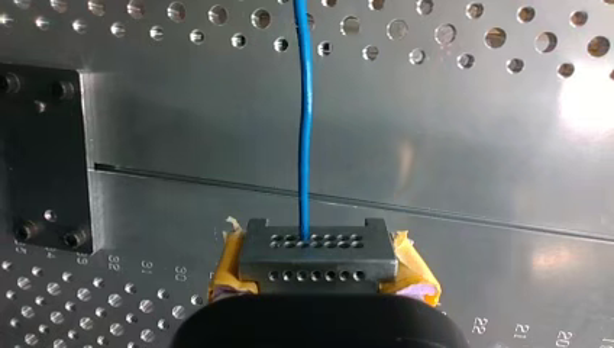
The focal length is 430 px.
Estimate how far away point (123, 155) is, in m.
0.227
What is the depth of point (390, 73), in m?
0.192
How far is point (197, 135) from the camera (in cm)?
21.6
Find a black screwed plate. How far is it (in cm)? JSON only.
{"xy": [44, 152], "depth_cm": 23.0}
